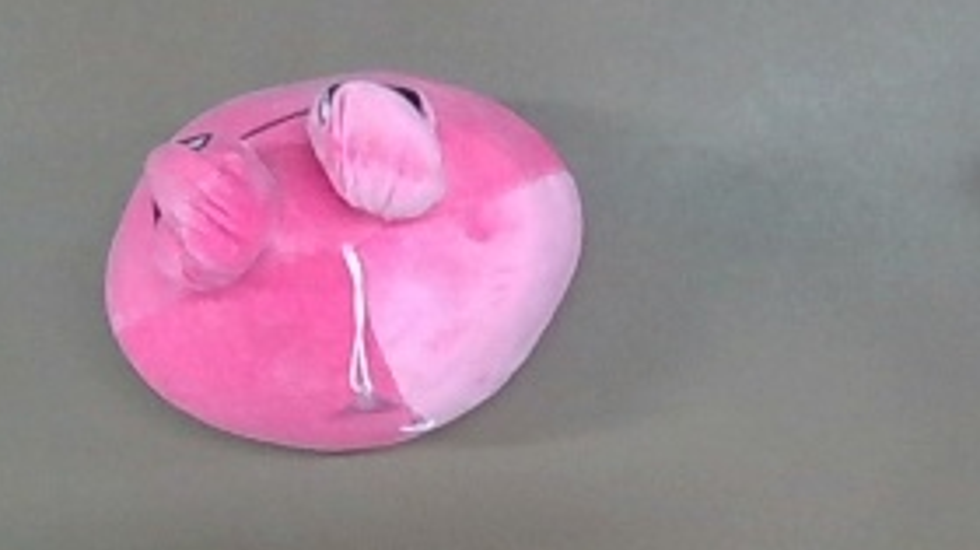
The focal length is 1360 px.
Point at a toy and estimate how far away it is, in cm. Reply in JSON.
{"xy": [344, 257], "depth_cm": 47.0}
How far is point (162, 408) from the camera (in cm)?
62.5
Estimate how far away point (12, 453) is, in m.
0.624
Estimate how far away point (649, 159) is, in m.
0.622
